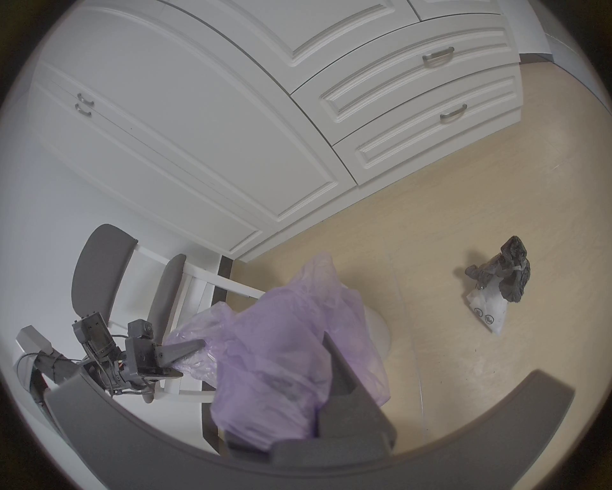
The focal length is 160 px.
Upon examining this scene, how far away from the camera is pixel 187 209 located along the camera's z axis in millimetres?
598

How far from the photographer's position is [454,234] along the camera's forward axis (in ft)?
1.161

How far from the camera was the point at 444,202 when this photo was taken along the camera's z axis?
0.402 meters

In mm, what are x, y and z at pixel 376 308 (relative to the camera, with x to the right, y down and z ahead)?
(199, 176, 425)

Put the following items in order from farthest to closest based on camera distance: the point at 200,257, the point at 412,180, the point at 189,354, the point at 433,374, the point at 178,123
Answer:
the point at 200,257 > the point at 412,180 > the point at 178,123 > the point at 433,374 > the point at 189,354

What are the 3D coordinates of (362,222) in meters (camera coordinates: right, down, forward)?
(0.208, -0.084, 0.580)

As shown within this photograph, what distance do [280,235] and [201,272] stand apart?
46.8 centimetres

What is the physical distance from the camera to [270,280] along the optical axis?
0.782 meters

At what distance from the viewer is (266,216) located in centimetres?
66.6

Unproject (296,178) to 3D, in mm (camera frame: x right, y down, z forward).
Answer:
(-30, -226, 528)

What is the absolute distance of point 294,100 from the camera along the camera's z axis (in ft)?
1.088

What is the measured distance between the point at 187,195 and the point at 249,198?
9.90 inches

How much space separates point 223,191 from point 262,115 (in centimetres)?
29.9

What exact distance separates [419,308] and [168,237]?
42.70 inches

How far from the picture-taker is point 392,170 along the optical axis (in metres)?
0.509

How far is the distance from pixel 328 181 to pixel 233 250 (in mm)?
631

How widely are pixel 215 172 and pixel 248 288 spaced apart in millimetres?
392

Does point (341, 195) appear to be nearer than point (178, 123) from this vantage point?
No

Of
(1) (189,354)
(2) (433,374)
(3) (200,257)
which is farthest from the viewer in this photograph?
(3) (200,257)

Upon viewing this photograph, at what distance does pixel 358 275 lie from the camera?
1.665 ft

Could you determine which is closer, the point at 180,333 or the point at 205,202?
the point at 180,333

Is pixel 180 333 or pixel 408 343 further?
pixel 408 343

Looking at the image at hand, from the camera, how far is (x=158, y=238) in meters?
0.675
